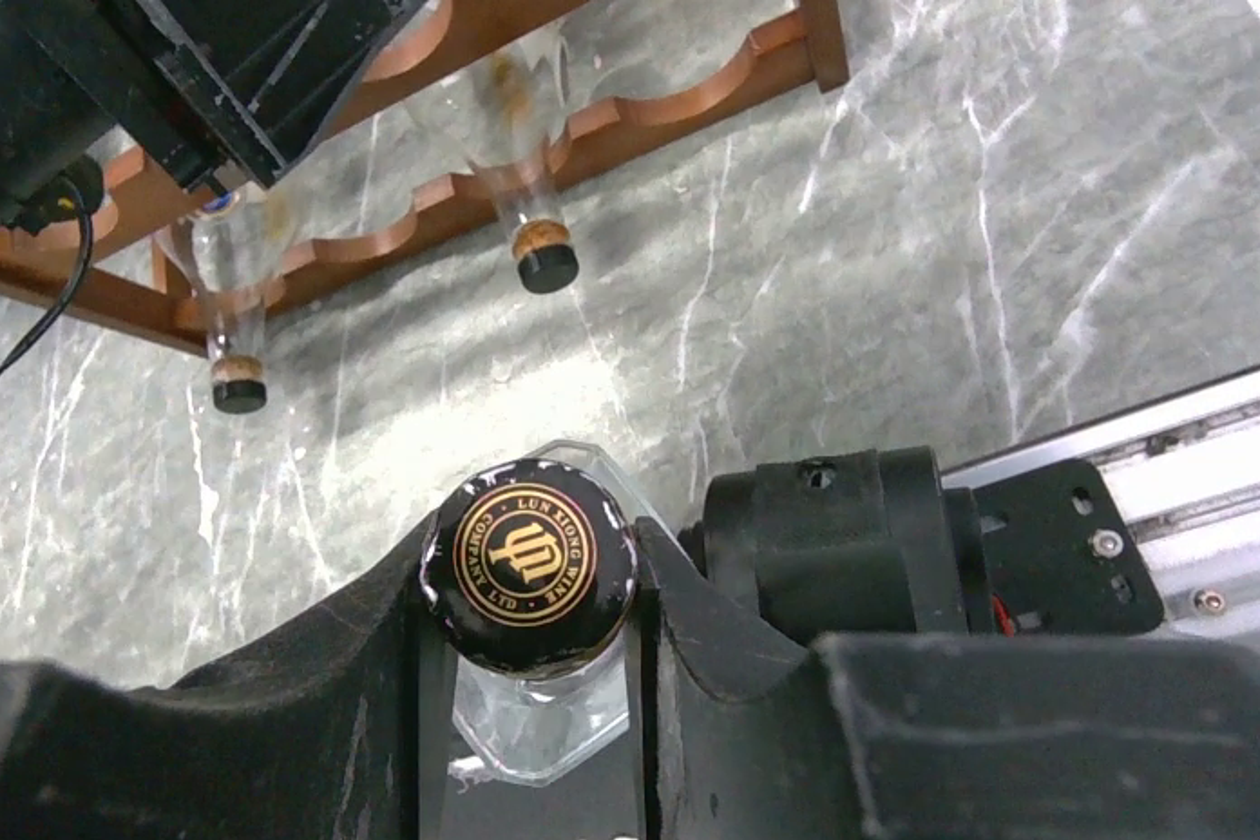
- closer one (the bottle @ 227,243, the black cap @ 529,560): The black cap.
